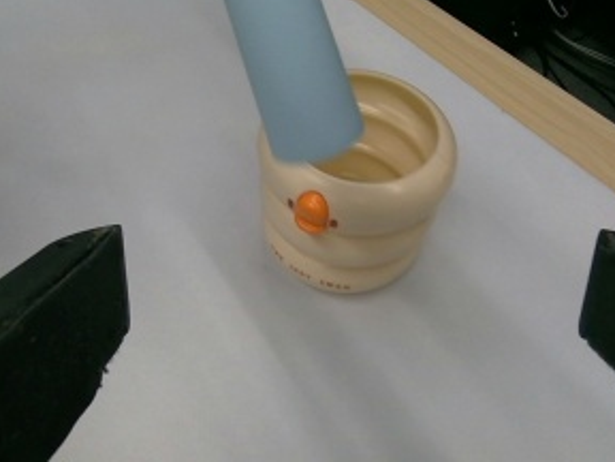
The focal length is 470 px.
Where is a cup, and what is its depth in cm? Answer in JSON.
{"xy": [349, 204], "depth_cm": 21.1}
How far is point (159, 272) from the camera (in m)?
0.29
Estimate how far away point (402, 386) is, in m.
0.26
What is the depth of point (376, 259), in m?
0.25
